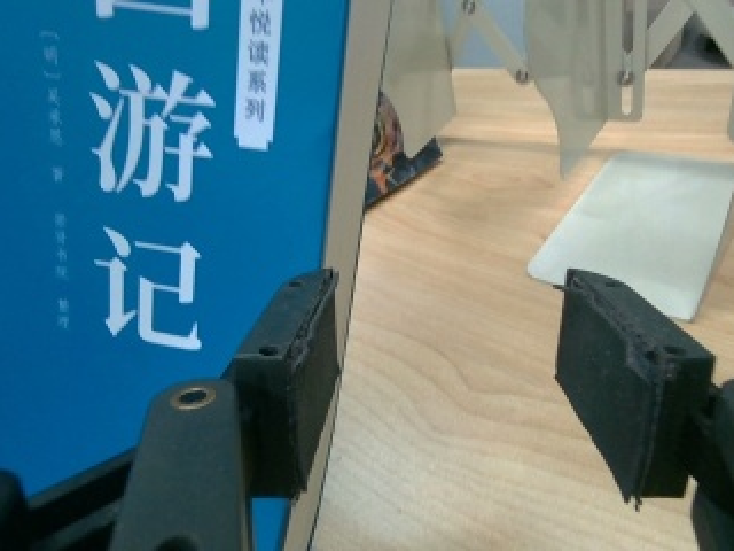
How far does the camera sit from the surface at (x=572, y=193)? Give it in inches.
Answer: about 11.9 in
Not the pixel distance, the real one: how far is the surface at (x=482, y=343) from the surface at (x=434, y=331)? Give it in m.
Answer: about 0.027 m
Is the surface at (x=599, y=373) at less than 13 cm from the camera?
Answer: yes
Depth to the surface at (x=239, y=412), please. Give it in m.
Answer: about 0.066 m
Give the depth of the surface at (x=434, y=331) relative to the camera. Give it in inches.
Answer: about 9.9 in
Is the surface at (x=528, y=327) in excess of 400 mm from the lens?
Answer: no
